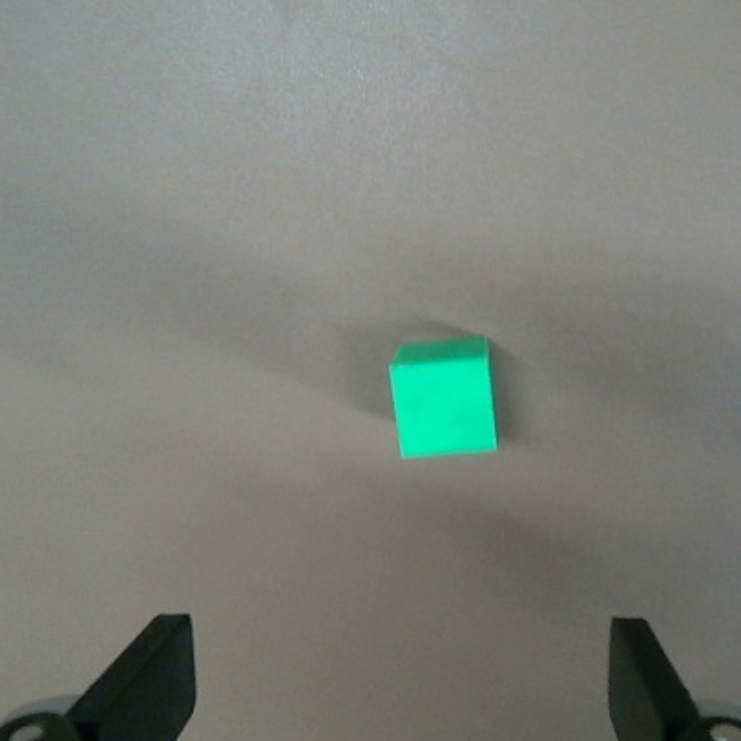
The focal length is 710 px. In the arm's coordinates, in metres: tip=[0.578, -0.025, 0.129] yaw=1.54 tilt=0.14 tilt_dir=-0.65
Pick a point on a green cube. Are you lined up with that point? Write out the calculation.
Green cube: pixel (442, 404)
Going straight down, the gripper lands at: (449, 480)
Gap right in the picture ~ 0.002 m
Gap up in the picture ~ 0.042 m
Picture right, in the arm's axes = (cos(yaw), sin(yaw)) = (cos(1.54), sin(1.54)) = (0.031, 1.000)
Picture up, in the arm's axes = (-sin(yaw), cos(yaw)) = (-1.000, 0.031)
Move = gap right * picture right + gap up * picture up = 0.002 * (0.031, 1.000) + 0.042 * (-1.000, 0.031) = (-0.042, 0.003) m
New position = tip + move = (0.578, -0.025) + (-0.042, 0.003) = (0.536, -0.022) m
Distance to move = sqrt((-0.042)**2 + 0.003**2) = 0.042 m
Lined up (within 0.02 m)? 0.042 >= 0.02, so no
